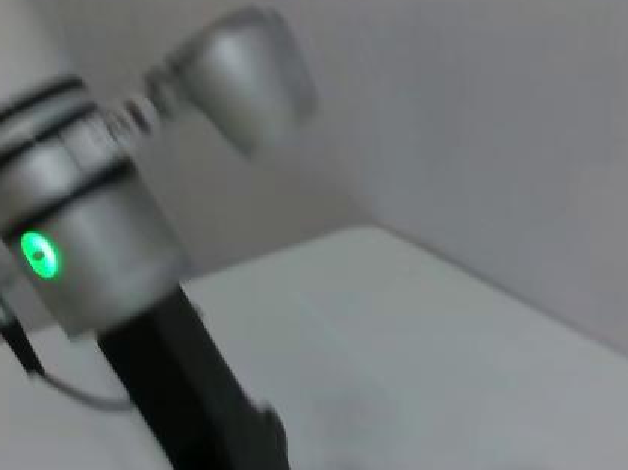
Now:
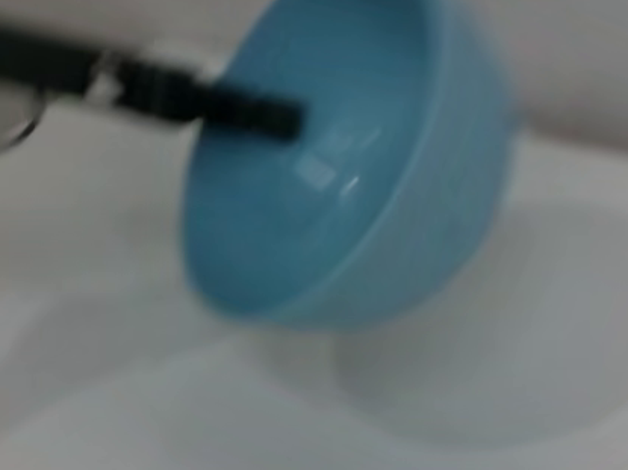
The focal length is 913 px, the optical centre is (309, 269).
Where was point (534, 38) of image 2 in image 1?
out of view
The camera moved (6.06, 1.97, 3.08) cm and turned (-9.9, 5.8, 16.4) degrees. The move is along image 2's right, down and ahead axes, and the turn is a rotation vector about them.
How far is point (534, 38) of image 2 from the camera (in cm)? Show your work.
In image 1: out of view, so can't triangulate
Estimated depth ≈ 50.7 cm
